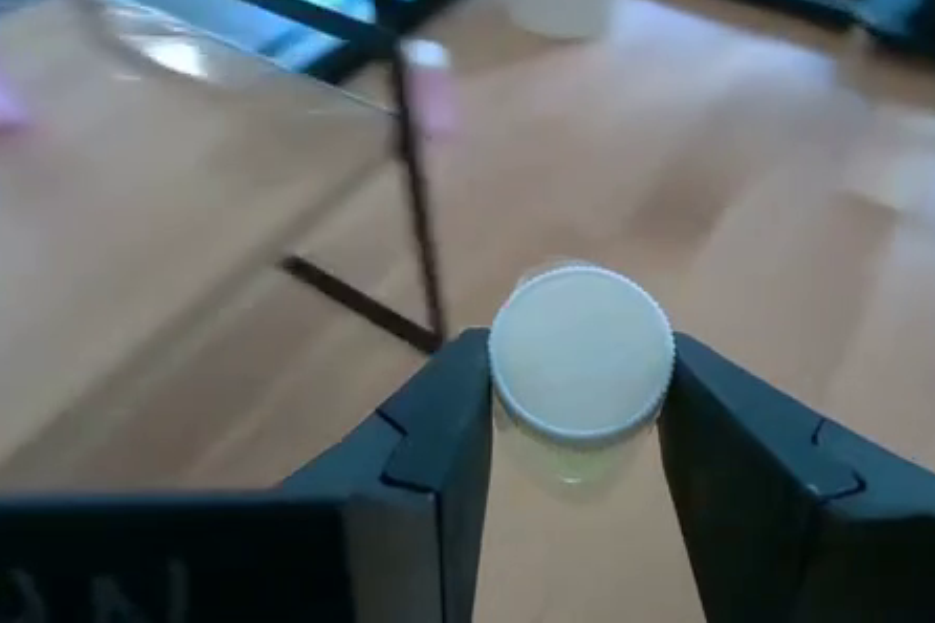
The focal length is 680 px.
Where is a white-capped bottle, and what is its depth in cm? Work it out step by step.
Location: (577, 359)
Edges: (493, 322), (654, 425)
Size in pixels = √((654 − 493)² + (425 − 322)²) = 191 px
Real size ≈ 2.7 cm
Distance from the camera = focal length × real size / size in pixels = 680 × 2.7 / 191 = 9.6 cm
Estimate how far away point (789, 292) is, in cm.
37.8
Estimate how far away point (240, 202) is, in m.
0.22
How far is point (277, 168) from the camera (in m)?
0.23
